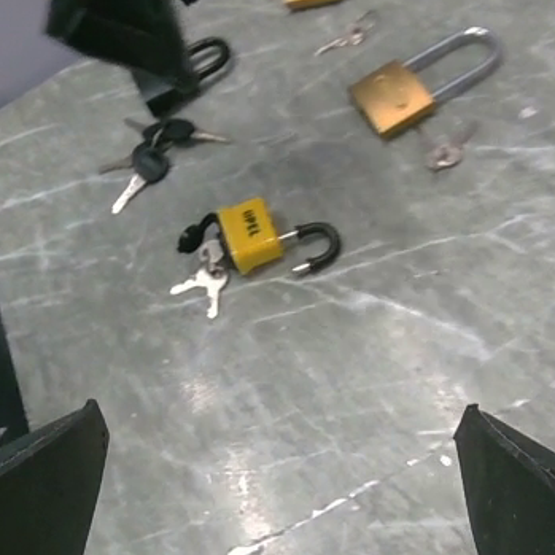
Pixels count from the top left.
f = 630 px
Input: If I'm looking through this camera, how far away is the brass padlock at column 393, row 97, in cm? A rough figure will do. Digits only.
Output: 47
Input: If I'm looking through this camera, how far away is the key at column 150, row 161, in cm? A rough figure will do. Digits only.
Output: 52
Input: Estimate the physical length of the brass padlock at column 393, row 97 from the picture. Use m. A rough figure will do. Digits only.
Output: 0.12
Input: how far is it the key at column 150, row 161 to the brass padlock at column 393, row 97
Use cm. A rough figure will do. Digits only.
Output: 20
